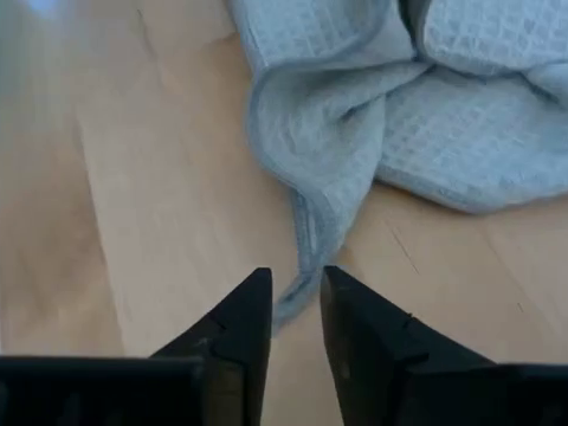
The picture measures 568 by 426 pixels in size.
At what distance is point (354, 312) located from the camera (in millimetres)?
77

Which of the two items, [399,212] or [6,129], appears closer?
[399,212]

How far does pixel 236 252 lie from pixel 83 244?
0.067 metres

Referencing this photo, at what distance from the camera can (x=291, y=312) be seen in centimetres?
13.4

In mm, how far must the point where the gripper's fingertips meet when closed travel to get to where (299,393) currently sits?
40

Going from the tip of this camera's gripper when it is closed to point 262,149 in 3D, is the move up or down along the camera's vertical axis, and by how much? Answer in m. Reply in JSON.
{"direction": "up", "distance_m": 0.045}

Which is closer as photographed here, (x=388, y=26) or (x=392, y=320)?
(x=392, y=320)

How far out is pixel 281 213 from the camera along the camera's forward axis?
154mm

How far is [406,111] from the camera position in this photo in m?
0.164

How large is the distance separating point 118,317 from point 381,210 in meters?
0.108

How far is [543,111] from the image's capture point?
0.512 feet

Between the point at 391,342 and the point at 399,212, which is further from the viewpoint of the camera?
the point at 399,212

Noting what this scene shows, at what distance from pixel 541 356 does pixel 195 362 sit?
12.7 cm

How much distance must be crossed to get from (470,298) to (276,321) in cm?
6.6

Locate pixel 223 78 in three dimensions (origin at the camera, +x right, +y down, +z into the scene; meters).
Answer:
(-0.030, -0.066, 0.188)

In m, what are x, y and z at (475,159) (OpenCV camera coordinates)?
(0.071, -0.020, 0.147)

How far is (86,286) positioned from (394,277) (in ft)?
0.390

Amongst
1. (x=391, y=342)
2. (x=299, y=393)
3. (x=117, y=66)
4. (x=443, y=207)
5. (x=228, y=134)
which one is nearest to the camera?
(x=391, y=342)

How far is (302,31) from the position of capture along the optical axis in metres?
0.159

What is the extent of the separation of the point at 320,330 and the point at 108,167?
0.392 feet

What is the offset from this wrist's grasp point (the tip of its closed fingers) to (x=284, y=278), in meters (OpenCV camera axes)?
(-0.004, 0.004, 0.032)

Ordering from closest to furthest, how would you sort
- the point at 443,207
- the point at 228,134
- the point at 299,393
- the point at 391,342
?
the point at 391,342 → the point at 299,393 → the point at 443,207 → the point at 228,134

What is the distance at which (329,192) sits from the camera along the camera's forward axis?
13.5 centimetres

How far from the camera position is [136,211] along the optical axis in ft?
0.529

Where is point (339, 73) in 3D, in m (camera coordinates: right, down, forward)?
(0.022, -0.056, 0.155)

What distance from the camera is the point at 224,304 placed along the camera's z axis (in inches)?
3.04

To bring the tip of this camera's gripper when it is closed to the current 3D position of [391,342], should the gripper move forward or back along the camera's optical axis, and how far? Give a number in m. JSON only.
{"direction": "back", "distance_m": 0.046}
